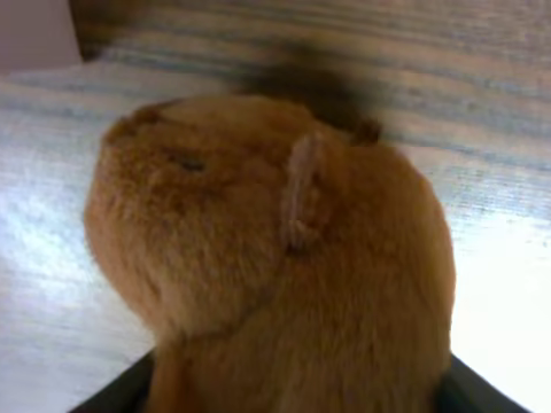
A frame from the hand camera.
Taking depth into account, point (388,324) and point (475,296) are 0.085 m apart.
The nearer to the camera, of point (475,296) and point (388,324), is point (388,324).
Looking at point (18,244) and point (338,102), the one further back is point (18,244).
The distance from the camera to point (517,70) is 0.101 m.
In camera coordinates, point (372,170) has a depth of 0.077 m.
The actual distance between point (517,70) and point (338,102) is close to 0.052 m.
